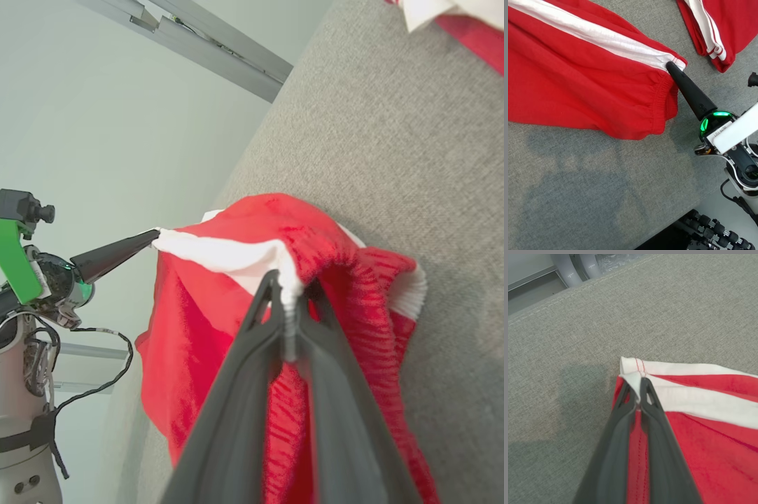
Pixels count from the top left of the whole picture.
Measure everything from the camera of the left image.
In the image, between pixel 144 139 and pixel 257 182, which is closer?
pixel 257 182

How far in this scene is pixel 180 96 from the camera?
0.57 m

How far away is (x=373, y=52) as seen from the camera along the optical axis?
0.525 ft

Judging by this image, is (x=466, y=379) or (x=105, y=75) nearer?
(x=466, y=379)

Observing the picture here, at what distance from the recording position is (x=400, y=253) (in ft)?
0.40

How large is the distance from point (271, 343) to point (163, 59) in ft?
1.87

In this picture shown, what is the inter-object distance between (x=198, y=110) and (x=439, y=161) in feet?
1.79

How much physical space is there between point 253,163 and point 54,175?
21.30 inches

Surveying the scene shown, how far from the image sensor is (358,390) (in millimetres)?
62

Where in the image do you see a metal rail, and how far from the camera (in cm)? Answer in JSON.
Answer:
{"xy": [207, 49], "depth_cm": 52.7}

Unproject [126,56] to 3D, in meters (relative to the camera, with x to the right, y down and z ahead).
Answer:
(-0.188, -0.292, 0.524)

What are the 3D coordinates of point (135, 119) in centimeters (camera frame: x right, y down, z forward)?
(-19.5, -22.5, 59.6)

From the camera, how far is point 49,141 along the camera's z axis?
609mm

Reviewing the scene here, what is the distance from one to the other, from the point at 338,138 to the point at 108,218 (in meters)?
0.67

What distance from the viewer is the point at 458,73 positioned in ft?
0.38

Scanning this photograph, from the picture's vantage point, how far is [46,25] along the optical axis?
1.585 feet

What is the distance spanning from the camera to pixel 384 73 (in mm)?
149

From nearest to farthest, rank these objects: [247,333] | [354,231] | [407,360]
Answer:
[247,333], [407,360], [354,231]
